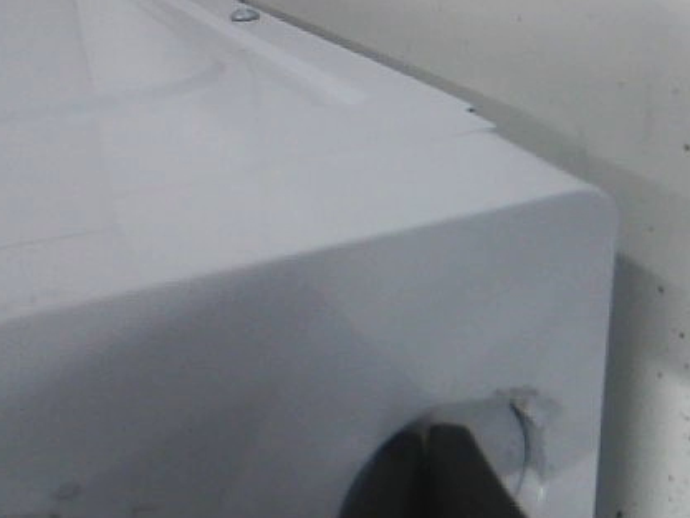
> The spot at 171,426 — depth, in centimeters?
It's about 9.6 centimeters away.
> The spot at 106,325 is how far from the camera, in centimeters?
Around 9.1 centimeters.
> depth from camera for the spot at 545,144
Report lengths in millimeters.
The camera is 158 millimeters from the spot at 545,144.
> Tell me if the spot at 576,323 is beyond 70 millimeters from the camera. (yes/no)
yes
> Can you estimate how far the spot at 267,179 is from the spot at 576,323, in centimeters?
~5.0 centimeters
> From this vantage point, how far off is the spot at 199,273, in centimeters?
Approximately 9.7 centimeters.
